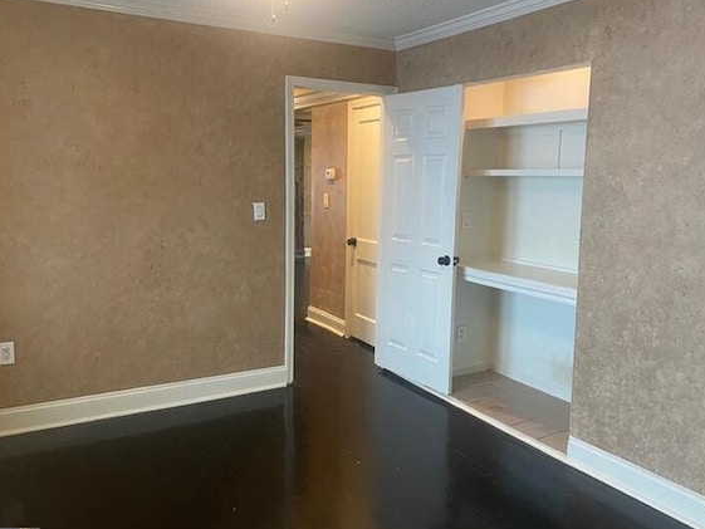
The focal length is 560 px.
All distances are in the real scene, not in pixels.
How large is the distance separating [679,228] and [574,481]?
1.37m

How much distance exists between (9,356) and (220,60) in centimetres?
218

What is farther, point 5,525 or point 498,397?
point 498,397

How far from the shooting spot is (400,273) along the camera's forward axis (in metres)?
4.23

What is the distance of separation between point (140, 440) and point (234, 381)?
0.82 meters

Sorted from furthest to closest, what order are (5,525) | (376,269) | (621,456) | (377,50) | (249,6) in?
1. (376,269)
2. (377,50)
3. (249,6)
4. (621,456)
5. (5,525)

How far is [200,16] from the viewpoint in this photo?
3473mm

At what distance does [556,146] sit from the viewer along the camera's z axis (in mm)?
3764

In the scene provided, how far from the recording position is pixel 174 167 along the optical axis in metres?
3.55

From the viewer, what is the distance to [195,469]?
9.61ft

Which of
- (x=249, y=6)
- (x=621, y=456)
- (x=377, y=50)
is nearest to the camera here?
(x=621, y=456)

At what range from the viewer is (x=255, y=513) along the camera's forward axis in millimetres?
2557

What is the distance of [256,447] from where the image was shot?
125 inches

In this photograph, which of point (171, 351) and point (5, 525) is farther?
point (171, 351)

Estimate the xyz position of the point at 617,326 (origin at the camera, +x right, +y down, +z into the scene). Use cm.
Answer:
(133, 31, 282)

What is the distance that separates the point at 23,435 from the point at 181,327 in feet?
3.51

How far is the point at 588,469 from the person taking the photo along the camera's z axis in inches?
118

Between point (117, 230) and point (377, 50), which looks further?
point (377, 50)

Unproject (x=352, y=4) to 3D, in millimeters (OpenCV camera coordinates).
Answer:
(0, -1512, 3246)

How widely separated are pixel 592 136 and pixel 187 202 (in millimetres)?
2429

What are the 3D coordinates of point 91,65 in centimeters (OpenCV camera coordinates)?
(-152, -115, 325)

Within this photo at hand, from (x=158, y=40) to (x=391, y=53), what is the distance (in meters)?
1.71

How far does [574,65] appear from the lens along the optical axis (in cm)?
299
